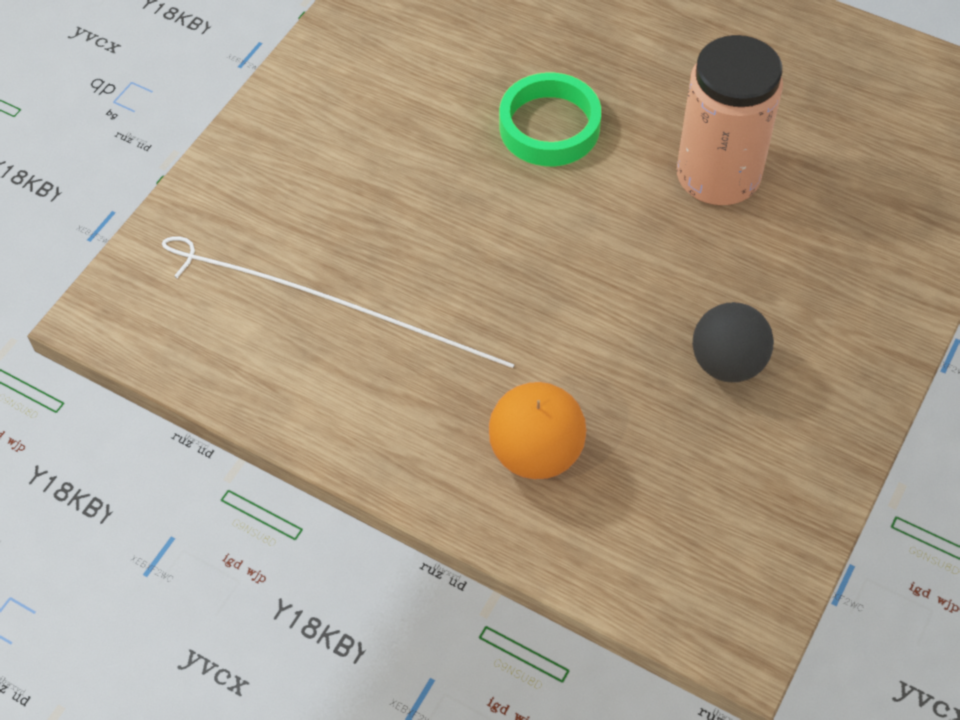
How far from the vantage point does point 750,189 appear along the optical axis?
1.322 meters

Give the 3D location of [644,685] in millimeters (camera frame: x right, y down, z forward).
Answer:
(203, 402, 1810)

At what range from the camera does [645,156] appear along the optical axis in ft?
4.482

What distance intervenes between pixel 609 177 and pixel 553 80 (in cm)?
11.3

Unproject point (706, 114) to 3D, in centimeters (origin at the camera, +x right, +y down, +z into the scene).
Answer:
(19.1, -20.8, 123.9)

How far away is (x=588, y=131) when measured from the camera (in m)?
1.352

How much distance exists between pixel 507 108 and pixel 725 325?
32.4 centimetres

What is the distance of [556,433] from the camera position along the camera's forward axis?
1.137 m

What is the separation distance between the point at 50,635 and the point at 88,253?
1.961ft

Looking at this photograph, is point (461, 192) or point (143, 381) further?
point (461, 192)

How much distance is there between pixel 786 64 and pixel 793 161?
0.121 meters

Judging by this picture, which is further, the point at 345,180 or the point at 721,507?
the point at 345,180

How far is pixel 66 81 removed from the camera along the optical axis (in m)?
2.353

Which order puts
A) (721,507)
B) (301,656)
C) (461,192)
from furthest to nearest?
(301,656) → (461,192) → (721,507)

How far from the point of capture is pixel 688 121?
4.180 feet

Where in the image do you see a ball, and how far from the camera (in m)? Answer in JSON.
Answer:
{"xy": [733, 342], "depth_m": 1.184}

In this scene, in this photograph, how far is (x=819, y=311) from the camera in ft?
4.174

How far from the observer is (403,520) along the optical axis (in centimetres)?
117.2
